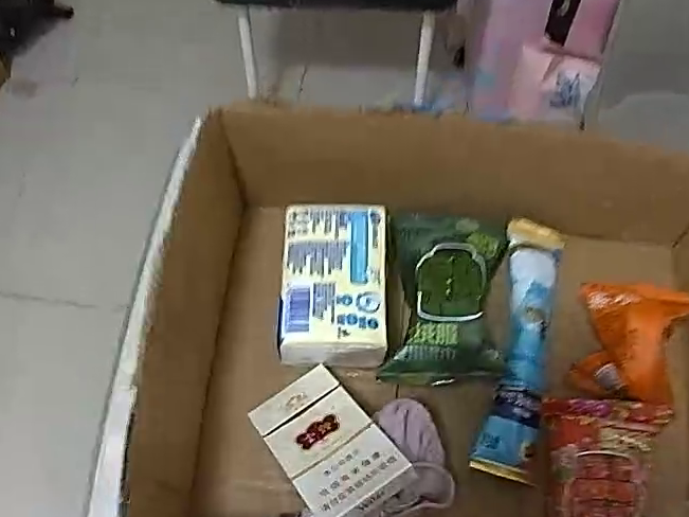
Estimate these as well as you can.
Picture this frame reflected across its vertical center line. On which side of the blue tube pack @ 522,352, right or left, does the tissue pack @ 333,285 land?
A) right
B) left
A)

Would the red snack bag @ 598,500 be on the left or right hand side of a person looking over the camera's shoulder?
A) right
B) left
A)

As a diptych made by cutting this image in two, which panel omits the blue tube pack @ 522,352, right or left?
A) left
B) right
A)

